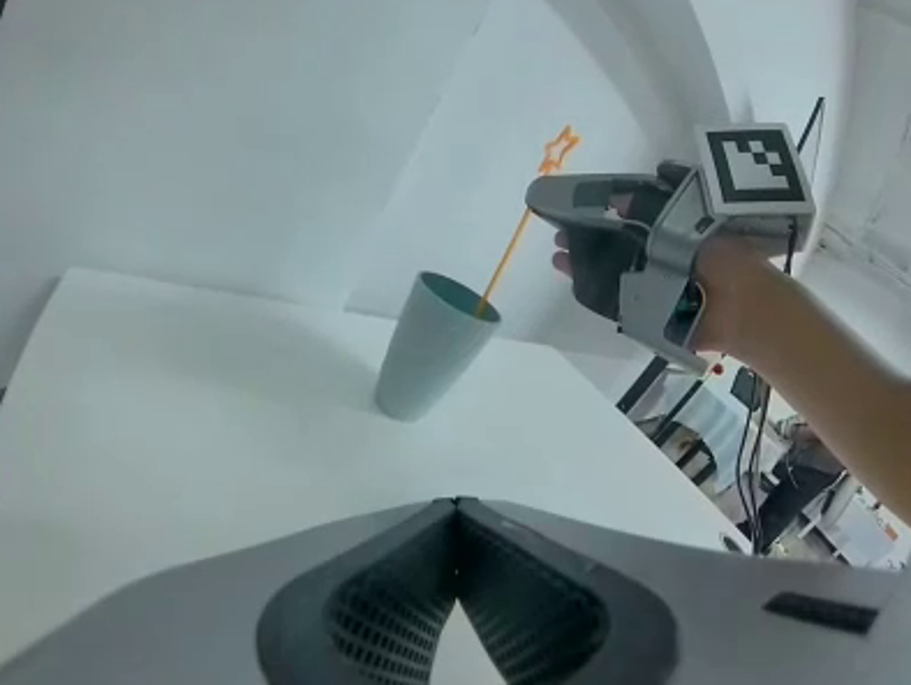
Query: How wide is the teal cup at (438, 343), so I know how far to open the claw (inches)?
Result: Best guess: 3 in.
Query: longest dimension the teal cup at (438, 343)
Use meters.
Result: About 0.13 m, I think.
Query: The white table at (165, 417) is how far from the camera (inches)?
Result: It's roughly 8 in from the lens.
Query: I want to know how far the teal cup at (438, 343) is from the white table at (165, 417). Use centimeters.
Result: It comes to 20 cm.
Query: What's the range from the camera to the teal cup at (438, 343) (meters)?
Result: About 0.27 m from the camera.
